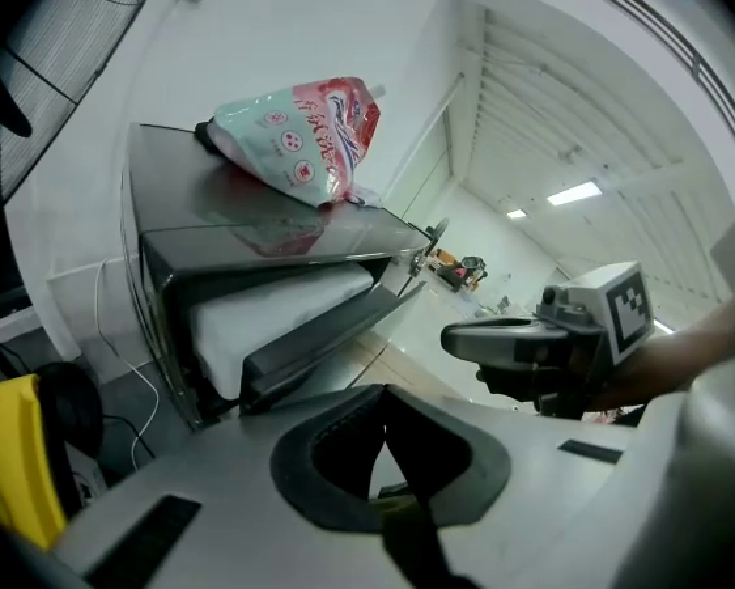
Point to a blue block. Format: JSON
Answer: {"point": null}
